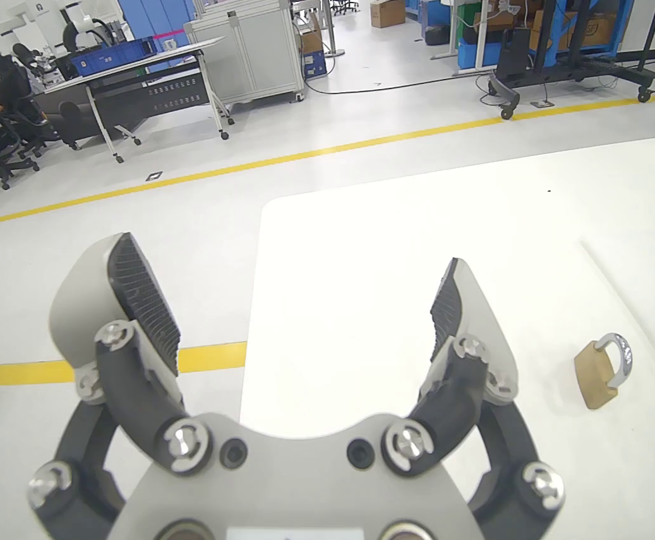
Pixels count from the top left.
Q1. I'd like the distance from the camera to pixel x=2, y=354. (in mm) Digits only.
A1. 1305

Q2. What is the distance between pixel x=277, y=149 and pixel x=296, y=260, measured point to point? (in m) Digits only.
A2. 2.110

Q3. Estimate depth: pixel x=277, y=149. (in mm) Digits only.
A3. 2260

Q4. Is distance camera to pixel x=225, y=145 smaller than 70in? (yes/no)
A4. no

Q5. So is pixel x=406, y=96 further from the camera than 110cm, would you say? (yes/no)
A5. yes

